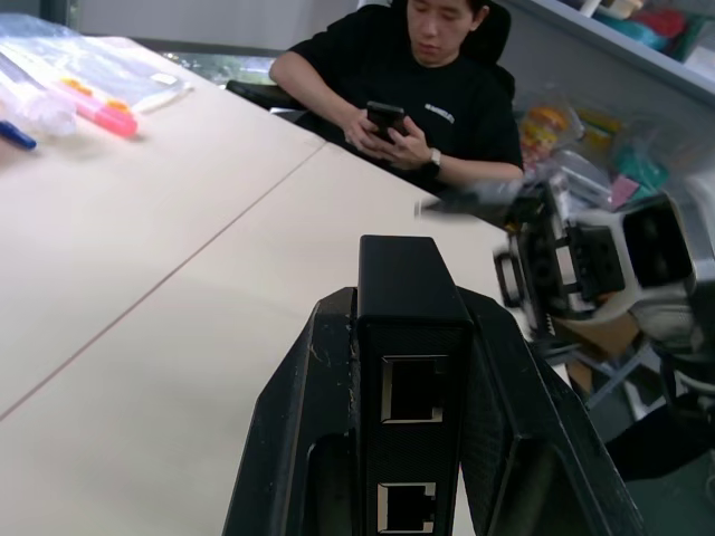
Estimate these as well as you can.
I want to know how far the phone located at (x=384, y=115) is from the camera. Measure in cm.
83.6 cm
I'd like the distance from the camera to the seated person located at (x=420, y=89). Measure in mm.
1021 mm
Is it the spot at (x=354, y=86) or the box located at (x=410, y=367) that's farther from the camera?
the spot at (x=354, y=86)
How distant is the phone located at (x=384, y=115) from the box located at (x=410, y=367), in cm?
82.6 cm
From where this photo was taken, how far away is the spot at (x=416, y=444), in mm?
77 mm
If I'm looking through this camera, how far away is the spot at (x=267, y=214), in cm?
45.2 cm
